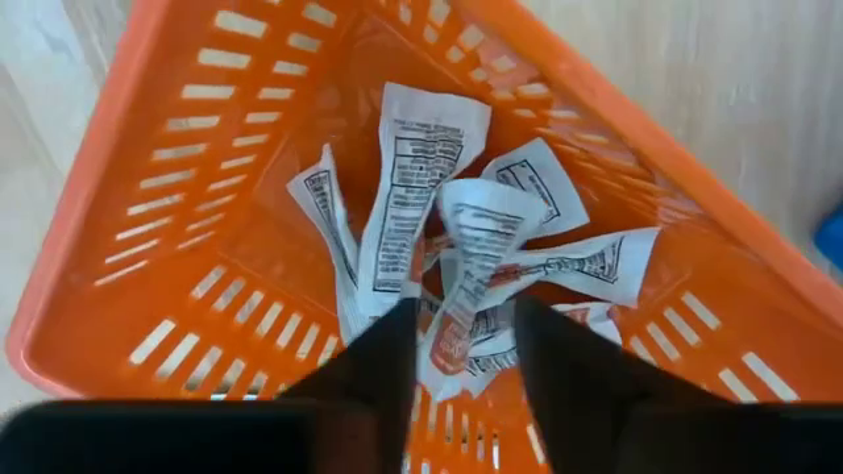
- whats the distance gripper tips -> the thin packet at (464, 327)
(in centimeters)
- About 0.9 centimeters straight-line.
